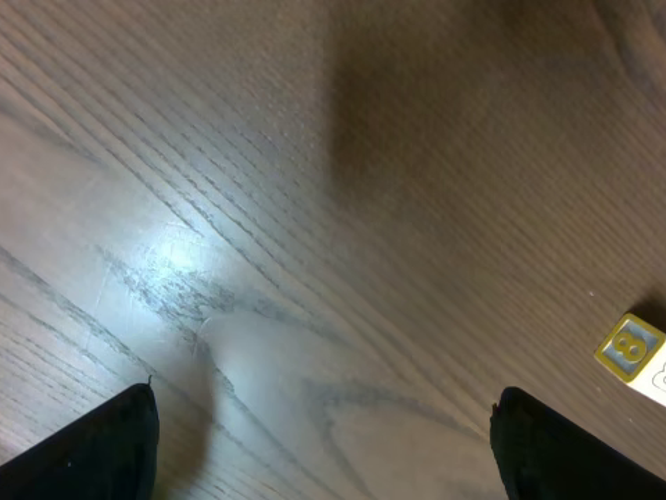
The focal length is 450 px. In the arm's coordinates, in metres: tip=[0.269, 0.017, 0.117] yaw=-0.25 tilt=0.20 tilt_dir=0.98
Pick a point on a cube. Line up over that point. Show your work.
Cube: at (661, 368)
Where the gripper would land: (307, 251)
Gap right in the image ~ 0.165 m
Gap up in the image ~ -0.050 m
Image right, in the arm's axes = (cos(yaw), sin(yaw)) = (cos(-0.25), sin(-0.25)) = (0.969, -0.247)
Image up, in the arm's axes = (-sin(yaw), cos(yaw)) = (0.247, 0.969)
Move = gap right * image right + gap up * image up = 0.165 * (0.969, -0.247) + (-0.050) * (0.247, 0.969) = (0.148, -0.089) m
New position = tip + move = (0.269, 0.017) + (0.148, -0.089) = (0.417, -0.072) m
Length of the move = sqrt(0.148**2 + (-0.089)**2) = 0.173 m
Lined up before the move (within 0.02 m)? 0.173 >= 0.02, so no
